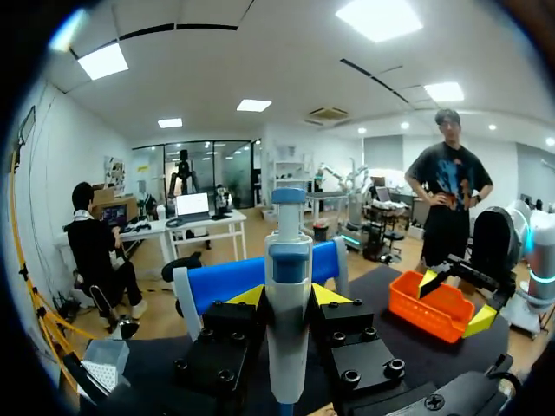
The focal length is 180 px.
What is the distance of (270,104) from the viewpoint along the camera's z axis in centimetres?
320.6

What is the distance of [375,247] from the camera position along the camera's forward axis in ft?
8.275

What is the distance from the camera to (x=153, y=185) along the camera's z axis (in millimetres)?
4351

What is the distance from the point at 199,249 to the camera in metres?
2.803

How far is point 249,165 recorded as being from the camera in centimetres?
571.0

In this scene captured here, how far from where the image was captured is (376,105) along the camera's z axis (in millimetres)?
2832

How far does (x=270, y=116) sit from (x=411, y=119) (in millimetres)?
3311

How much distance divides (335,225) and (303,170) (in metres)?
2.101

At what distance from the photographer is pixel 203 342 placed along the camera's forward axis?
0.059m

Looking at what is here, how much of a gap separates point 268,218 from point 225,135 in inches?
120.00

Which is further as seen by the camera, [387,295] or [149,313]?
[149,313]

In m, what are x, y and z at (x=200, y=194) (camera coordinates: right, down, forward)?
(-0.922, -0.242, 1.830)

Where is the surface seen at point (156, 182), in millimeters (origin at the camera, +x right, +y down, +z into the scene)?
(-3830, -1022, 4395)

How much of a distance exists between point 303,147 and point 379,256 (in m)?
3.683

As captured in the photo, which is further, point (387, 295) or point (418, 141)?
point (418, 141)

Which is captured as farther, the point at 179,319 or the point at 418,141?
the point at 418,141

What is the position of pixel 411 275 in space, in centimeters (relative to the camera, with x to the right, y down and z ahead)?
(42.6, 19.8, 50.0)

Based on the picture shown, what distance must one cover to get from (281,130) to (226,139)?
1.816 meters

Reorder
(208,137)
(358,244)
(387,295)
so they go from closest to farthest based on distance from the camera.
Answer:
(387,295)
(358,244)
(208,137)

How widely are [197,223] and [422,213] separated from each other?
12.841ft

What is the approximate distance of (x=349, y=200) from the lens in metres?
2.876

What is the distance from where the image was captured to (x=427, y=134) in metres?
3.589

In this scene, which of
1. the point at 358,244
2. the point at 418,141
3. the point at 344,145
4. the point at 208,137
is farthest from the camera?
the point at 344,145
